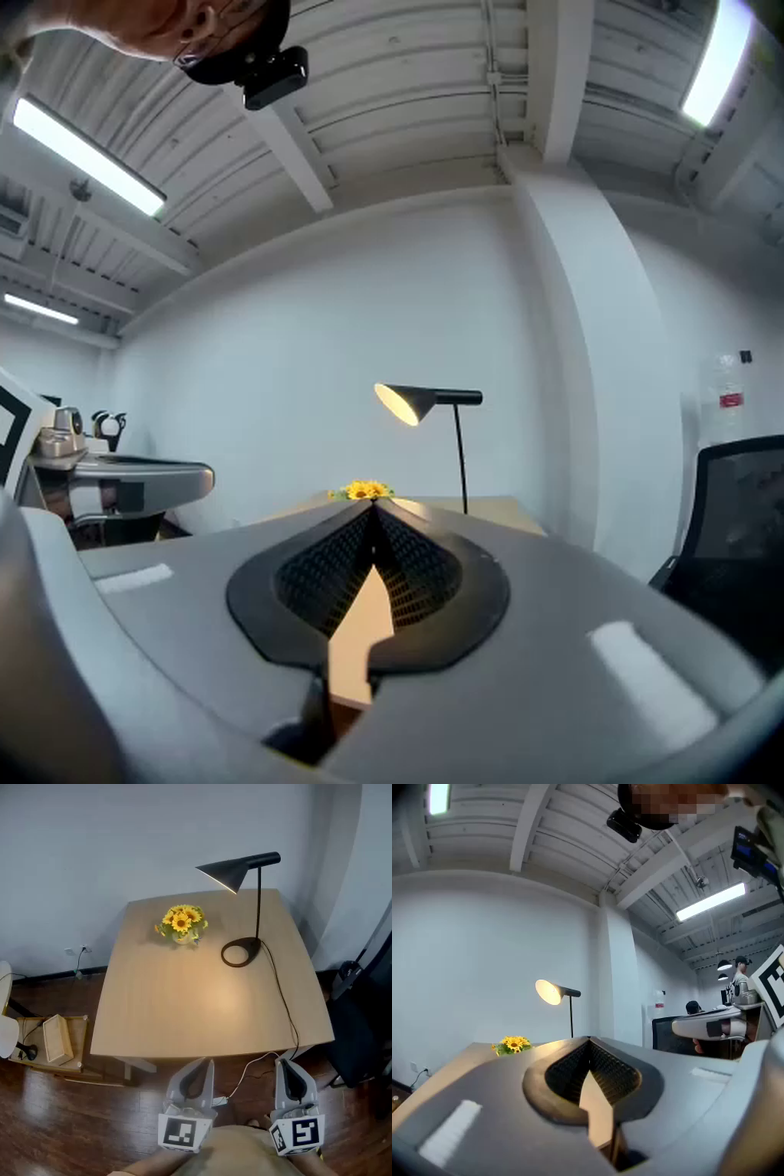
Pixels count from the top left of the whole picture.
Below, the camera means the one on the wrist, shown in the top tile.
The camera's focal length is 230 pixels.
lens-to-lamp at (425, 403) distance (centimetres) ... 65
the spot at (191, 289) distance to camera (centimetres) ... 201
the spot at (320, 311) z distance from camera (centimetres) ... 153
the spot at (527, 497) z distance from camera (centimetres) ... 112
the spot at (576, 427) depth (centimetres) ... 100
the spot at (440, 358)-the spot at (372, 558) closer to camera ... spot at (372, 558)
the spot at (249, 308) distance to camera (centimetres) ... 172
